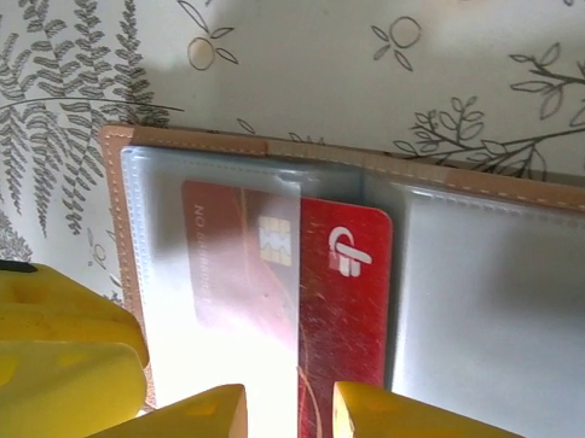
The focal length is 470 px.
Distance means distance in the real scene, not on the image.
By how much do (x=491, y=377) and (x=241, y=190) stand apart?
0.210 ft

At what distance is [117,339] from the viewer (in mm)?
113

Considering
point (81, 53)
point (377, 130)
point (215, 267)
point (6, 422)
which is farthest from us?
point (81, 53)

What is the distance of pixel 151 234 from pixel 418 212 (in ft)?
0.25

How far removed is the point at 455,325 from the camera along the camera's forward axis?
3.56 inches

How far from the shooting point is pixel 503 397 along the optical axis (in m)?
0.09

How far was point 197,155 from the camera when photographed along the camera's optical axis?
114 mm

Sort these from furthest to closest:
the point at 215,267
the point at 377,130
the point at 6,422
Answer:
the point at 215,267
the point at 377,130
the point at 6,422

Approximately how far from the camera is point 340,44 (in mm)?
97

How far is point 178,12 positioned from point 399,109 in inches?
2.45

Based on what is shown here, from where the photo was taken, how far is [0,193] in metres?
0.20

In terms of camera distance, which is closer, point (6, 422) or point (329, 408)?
point (6, 422)

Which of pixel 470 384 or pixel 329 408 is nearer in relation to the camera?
pixel 470 384

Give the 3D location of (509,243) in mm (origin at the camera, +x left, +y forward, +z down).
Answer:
(-37, 81, 4)

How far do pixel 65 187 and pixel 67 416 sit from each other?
0.337ft

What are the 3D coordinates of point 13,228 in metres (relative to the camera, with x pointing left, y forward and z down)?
(0.120, 0.200, 0.004)

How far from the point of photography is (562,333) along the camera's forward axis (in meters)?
0.08

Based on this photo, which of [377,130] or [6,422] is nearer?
[6,422]

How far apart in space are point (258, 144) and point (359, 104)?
27mm

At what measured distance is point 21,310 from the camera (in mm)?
106

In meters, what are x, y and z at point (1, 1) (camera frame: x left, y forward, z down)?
(0.097, 0.156, -0.073)

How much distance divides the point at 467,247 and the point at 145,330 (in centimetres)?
11.0

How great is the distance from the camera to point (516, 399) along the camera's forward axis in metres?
0.09
